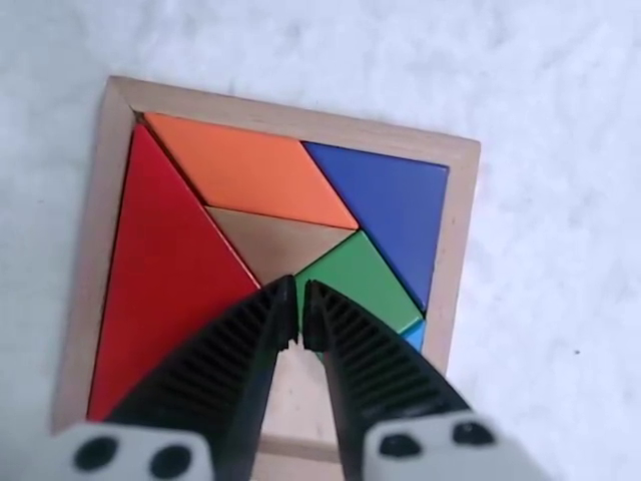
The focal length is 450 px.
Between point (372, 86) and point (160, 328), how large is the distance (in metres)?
0.104

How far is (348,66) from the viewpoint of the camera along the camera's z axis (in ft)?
0.497

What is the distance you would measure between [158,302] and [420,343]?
8.3 centimetres

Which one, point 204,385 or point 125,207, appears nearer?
point 204,385

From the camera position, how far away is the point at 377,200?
0.143 m

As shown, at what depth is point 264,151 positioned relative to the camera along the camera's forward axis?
0.469ft

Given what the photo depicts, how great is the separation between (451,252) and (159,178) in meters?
0.095

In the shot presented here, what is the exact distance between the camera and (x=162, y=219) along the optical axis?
14.3cm

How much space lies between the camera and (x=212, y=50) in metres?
0.151

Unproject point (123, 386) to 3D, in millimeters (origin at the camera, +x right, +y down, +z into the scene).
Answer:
(-60, 48, 144)

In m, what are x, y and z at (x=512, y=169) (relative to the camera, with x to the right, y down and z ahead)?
(0.065, -0.021, 0.152)

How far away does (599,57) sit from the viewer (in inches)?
6.03

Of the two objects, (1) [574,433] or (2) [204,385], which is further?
(1) [574,433]

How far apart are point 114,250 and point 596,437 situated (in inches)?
6.64

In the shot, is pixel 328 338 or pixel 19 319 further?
pixel 19 319

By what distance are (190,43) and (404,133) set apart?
0.250ft

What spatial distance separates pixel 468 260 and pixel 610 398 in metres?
0.066

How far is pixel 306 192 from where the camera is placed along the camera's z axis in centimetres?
14.3

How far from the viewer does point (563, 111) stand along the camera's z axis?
0.500ft

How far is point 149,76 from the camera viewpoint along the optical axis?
0.493 feet

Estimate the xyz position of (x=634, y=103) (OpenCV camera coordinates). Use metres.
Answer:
(0.108, -0.044, 0.153)
